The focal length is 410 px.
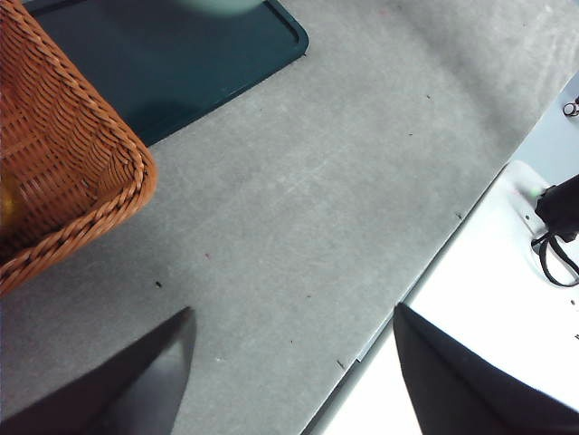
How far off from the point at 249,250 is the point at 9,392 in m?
0.184

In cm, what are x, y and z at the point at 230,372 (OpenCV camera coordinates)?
(-4.9, 11.3, 30.4)

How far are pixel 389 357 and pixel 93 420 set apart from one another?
12.54 inches

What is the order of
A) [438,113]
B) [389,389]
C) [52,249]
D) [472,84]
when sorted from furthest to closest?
[472,84], [438,113], [389,389], [52,249]

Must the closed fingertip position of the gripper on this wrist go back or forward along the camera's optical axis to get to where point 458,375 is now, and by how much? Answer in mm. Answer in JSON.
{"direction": "back", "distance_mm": 42}

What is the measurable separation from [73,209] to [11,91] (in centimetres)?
10.6

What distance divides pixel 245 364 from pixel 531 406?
26.3 cm

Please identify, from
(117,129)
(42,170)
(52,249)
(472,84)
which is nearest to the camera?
(52,249)

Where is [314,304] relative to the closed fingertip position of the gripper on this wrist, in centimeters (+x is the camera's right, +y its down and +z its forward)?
(1.4, 4.4, 22.6)

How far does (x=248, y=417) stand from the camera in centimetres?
29.7

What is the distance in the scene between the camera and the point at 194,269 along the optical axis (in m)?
0.323

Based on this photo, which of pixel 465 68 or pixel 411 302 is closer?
pixel 411 302

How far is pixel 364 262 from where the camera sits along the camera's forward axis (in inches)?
15.10

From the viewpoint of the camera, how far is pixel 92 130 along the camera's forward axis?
0.284 metres

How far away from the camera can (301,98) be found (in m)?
0.435

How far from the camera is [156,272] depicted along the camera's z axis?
312 mm

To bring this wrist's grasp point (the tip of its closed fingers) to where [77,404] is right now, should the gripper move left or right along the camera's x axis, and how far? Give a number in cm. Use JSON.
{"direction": "left", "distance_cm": 4.0}

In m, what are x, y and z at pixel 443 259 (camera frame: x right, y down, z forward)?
(0.150, 0.042, 0.418)

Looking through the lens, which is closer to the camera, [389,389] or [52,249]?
[52,249]

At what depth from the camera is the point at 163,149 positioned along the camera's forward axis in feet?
1.157

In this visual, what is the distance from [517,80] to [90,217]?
23.80 inches

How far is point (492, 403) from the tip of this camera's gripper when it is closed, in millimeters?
61

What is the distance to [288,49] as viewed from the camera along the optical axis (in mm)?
450

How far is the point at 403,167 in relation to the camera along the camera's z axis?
1.478 ft

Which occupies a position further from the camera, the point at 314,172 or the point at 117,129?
the point at 314,172

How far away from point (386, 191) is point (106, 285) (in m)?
0.276

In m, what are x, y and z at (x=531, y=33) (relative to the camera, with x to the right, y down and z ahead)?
(0.384, -0.301, 0.673)
